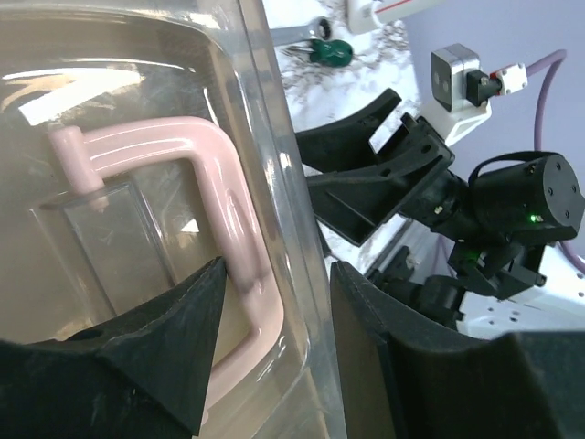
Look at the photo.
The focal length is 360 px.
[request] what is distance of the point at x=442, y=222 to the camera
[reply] About 33.3 centimetres
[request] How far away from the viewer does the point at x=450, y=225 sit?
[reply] About 33.6 centimetres
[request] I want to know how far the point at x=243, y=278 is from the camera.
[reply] About 15.4 centimetres
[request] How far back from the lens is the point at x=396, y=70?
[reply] About 60.1 centimetres
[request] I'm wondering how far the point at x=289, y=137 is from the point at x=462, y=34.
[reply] About 56.9 centimetres
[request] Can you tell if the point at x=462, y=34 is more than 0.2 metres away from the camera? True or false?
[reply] True
